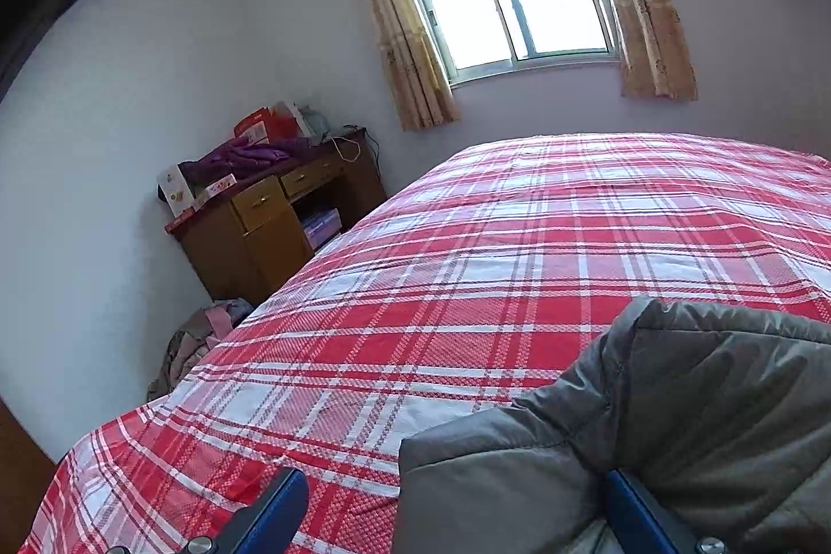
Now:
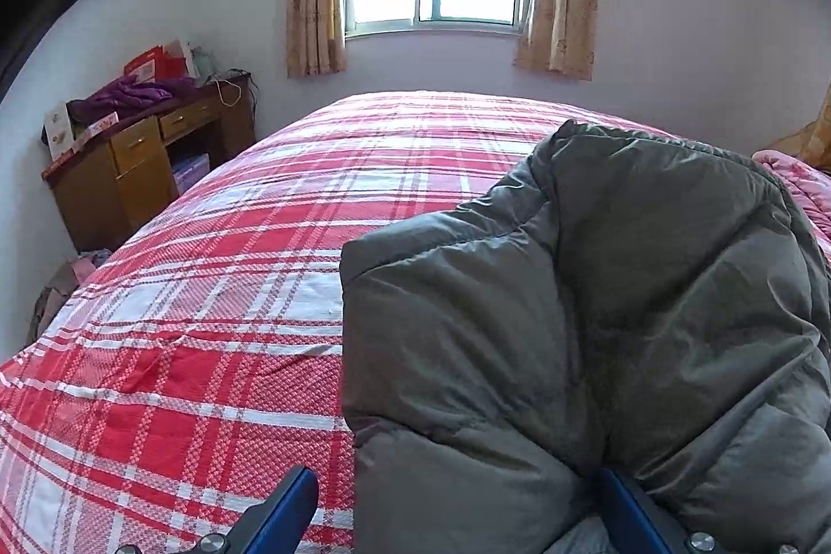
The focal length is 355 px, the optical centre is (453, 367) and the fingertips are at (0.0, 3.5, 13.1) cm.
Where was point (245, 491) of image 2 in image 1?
out of view
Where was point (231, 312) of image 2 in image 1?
[331, 435]
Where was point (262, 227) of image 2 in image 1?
[368, 329]
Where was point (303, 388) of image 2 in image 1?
[389, 535]
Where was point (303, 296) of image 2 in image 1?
[401, 425]
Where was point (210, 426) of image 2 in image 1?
out of view
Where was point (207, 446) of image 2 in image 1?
out of view
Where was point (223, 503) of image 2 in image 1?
out of view
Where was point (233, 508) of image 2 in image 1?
out of view
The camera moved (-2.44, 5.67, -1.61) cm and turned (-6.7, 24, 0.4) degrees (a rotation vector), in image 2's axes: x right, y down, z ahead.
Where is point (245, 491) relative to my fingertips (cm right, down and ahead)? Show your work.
In image 1: out of view, so can't triangulate
Depth by eye ≈ 12.1 cm
Right of the camera ≈ -8.6 cm
Down from the camera ≈ 5.1 cm
Offset = (right, down, depth) - fingertips = (-8.6, 5.1, 12.1) - (0.0, 3.5, 13.1) = (-8.6, 1.6, -1.0) cm
Is that point where the fingertips would close? no
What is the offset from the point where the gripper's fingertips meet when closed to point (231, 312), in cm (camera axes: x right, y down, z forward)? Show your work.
In image 1: (331, 435)
Lens distortion: too large to triangulate
Depth by eye ≈ 18.6 cm
Right of the camera ≈ -13.7 cm
Down from the camera ≈ -3.4 cm
Offset = (right, down, depth) - fingertips = (-13.7, -3.4, 18.6) - (0.0, 3.5, 13.1) = (-13.7, -6.9, 5.5) cm
Is that point where the fingertips would close? no
